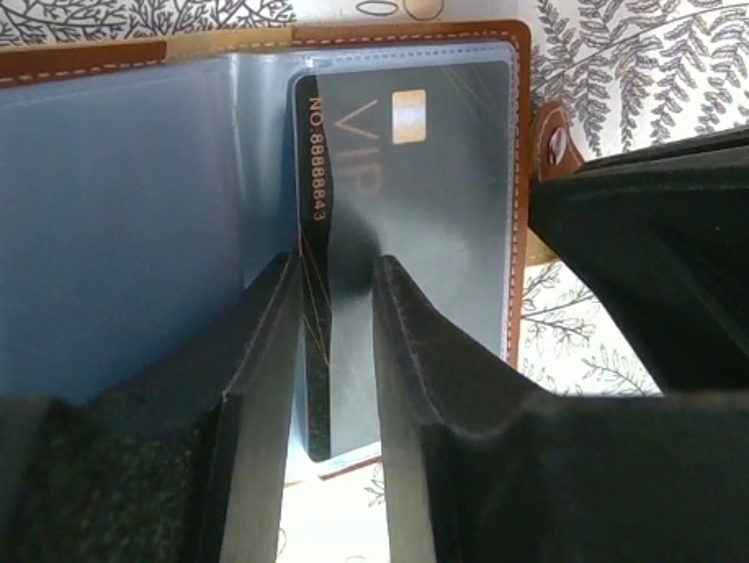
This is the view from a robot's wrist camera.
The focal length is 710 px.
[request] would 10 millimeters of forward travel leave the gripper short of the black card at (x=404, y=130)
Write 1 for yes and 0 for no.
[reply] 1
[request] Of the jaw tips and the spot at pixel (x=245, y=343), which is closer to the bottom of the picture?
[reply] The spot at pixel (x=245, y=343) is nearer the bottom of the picture than the jaw tips.
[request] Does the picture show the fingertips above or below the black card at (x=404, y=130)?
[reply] In the picture, the fingertips are below the black card at (x=404, y=130).
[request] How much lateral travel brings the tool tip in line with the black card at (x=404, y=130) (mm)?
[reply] It comes to 14 millimeters right.
